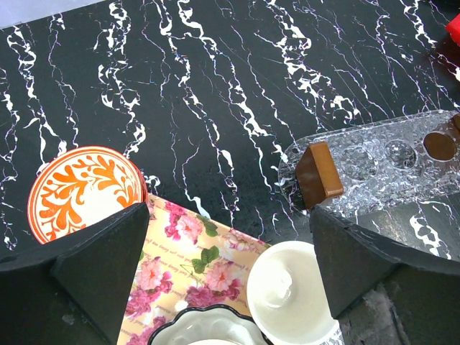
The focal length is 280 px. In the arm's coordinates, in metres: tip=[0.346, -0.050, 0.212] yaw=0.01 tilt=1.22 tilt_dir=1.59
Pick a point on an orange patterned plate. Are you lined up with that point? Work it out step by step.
Orange patterned plate: pixel (87, 191)
Going straight down, the gripper lands at: (230, 249)
Offset right in the picture ~ -0.168 m
Offset up in the picture ~ 0.060 m
Picture right, in the arm's axes = (cos(yaw), sin(yaw)) = (cos(0.01), sin(0.01)) = (1.000, 0.010)
Picture up, in the arm's axes = (-sin(yaw), cos(yaw)) = (-0.010, 1.000)
Move = offset right * picture right + offset up * picture up = -0.168 * (1.000, 0.010) + 0.060 * (-0.010, 1.000) = (-0.169, 0.058) m
Target = tip + move = (0.346, -0.050) + (-0.169, 0.058) = (0.177, 0.008) m
Distance to move = sqrt((-0.169)**2 + 0.058**2) = 0.179 m
Lined up (within 0.02 m)? 0.179 >= 0.02, so no
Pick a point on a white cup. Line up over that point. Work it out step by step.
White cup: pixel (295, 291)
Going straight down, the gripper lands at: (230, 249)
Offset right in the picture ~ 0.065 m
Offset up in the picture ~ -0.045 m
Picture right, in the arm's axes = (cos(yaw), sin(yaw)) = (cos(0.01), sin(0.01)) = (1.000, 0.010)
Picture up, in the arm's axes = (-sin(yaw), cos(yaw)) = (-0.010, 1.000)
Move = offset right * picture right + offset up * picture up = 0.065 * (1.000, 0.010) + (-0.045) * (-0.010, 1.000) = (0.065, -0.044) m
Target = tip + move = (0.346, -0.050) + (0.065, -0.044) = (0.411, -0.094) m
Distance to move = sqrt(0.065**2 + (-0.044)**2) = 0.078 m
Lined up to begin with (within 0.02 m)? 0.078 >= 0.02, so no
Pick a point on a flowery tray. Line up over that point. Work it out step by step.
Flowery tray: pixel (180, 251)
Going straight down, the gripper lands at: (230, 249)
Offset right in the picture ~ -0.060 m
Offset up in the picture ~ -0.003 m
Picture right, in the arm's axes = (cos(yaw), sin(yaw)) = (cos(0.01), sin(0.01)) = (1.000, 0.010)
Picture up, in the arm's axes = (-sin(yaw), cos(yaw)) = (-0.010, 1.000)
Move = offset right * picture right + offset up * picture up = -0.060 * (1.000, 0.010) + (-0.003) * (-0.010, 1.000) = (-0.060, -0.004) m
Target = tip + move = (0.346, -0.050) + (-0.060, -0.004) = (0.286, -0.054) m
Distance to move = sqrt((-0.060)**2 + (-0.004)**2) = 0.060 m
Lined up to begin with (within 0.02 m)? 0.060 >= 0.02, so no
